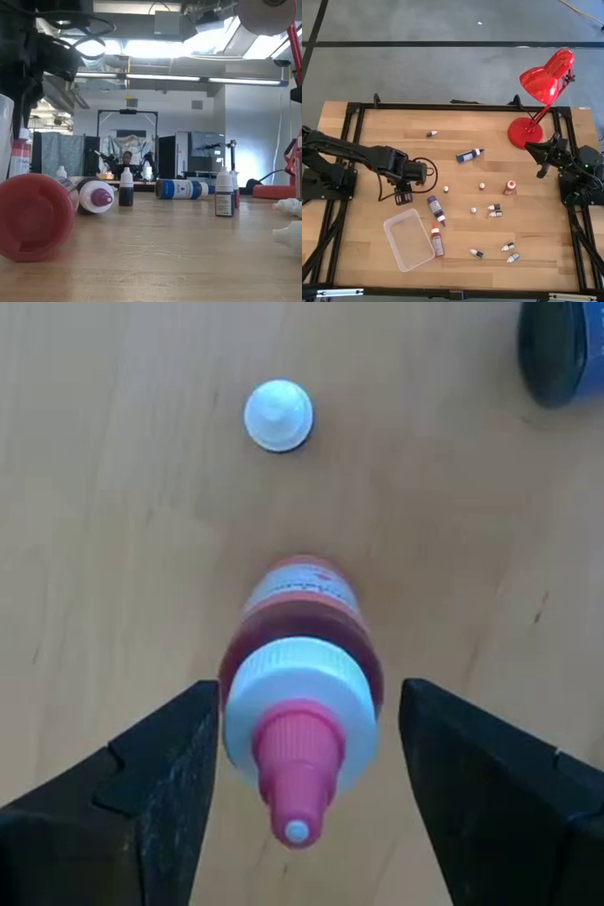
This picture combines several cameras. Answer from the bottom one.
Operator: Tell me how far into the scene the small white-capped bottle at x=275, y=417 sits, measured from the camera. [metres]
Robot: 0.142 m.
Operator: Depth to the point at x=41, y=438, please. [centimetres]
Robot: 17.3 cm.
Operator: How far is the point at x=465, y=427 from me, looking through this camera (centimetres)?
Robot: 17.4 cm.
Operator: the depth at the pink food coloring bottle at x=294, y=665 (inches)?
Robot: 3.8 in.
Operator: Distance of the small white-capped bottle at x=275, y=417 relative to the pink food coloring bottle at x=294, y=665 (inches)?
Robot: 3.0 in.
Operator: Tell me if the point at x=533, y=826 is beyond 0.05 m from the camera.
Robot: Yes.
